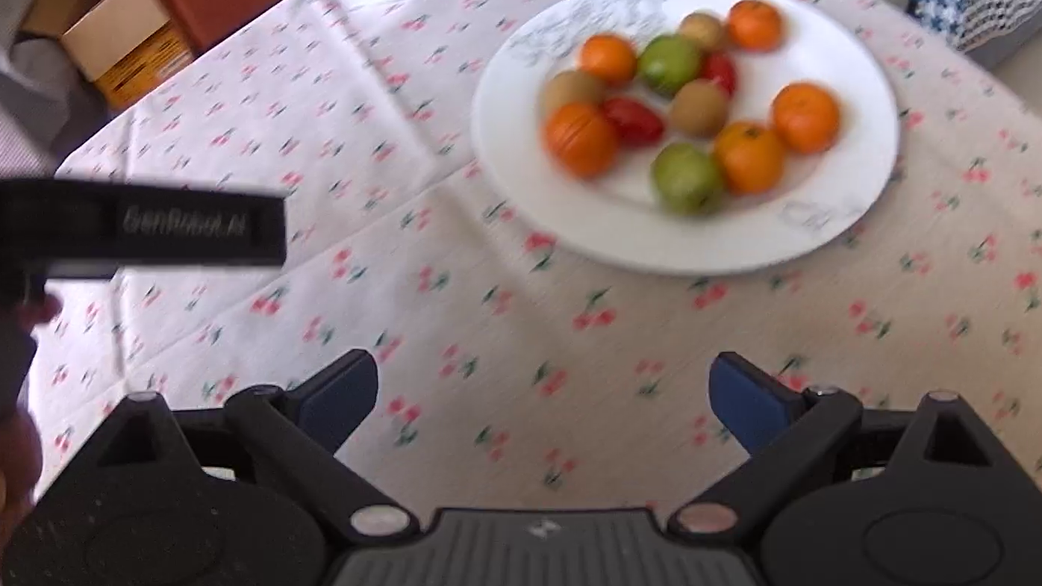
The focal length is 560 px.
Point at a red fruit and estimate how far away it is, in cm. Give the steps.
Location: (639, 127)
Opposite edges: (620, 97), (650, 144)
Apparent size = sqrt((650 - 620)^2 + (144 - 97)^2) = 56 px
Real size: about 2.5 cm
Depth = focal length * real size / apparent size = 560 * 2.5 / 56 = 25.0 cm
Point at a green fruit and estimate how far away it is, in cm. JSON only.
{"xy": [689, 181], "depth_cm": 20.5}
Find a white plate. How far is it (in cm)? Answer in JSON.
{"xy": [614, 221], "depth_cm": 21.9}
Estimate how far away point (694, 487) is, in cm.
16.6
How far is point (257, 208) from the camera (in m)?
0.134
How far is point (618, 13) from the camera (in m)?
0.304
